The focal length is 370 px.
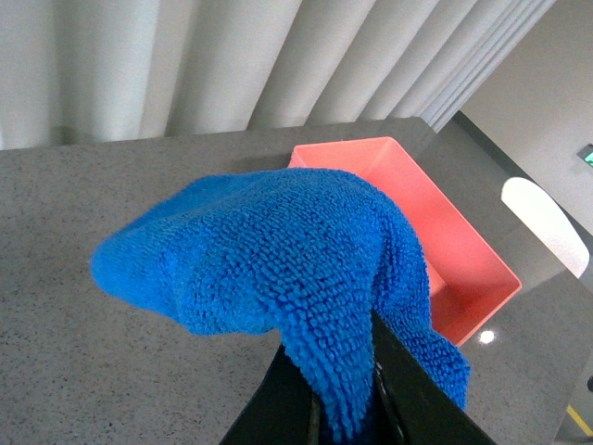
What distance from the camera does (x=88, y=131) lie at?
0.54 metres

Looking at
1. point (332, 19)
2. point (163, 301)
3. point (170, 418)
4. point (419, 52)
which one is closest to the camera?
point (163, 301)

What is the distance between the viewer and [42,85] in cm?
42.9

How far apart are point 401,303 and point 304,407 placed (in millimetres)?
64

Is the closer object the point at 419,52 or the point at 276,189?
the point at 276,189

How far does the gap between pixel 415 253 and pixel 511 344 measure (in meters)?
0.63

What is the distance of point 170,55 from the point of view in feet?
1.52

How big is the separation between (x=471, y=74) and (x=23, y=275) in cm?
108.1

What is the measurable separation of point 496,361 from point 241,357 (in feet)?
1.38

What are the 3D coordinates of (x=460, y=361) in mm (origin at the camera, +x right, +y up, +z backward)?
(48, -39, -108)

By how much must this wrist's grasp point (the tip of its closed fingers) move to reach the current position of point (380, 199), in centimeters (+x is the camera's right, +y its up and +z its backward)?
(1.8, 3.1, -1.8)

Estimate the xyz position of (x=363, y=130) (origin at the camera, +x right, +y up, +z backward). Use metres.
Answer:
(0.165, 0.241, -0.911)

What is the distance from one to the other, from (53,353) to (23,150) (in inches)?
10.82

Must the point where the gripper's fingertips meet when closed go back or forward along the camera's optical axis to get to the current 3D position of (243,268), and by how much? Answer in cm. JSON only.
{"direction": "back", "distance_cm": 2.0}

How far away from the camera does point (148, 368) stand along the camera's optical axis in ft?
1.19

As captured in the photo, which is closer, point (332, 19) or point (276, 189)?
point (276, 189)

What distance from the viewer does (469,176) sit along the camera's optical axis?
101.7 cm

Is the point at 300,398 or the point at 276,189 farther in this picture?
the point at 276,189

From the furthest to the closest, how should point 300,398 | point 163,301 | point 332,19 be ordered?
point 332,19 > point 163,301 > point 300,398

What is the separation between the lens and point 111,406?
1.076 ft

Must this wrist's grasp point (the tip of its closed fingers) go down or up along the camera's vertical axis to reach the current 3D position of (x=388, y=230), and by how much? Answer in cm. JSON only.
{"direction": "up", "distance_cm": 2.1}

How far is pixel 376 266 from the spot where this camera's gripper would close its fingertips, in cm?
1.7

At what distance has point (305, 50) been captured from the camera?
0.63m

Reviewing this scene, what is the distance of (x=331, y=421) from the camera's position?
0.212 feet

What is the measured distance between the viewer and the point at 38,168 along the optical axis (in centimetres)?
45.3

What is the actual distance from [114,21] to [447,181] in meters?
0.79

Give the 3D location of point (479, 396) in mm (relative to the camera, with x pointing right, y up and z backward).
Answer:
(262, -240, -524)
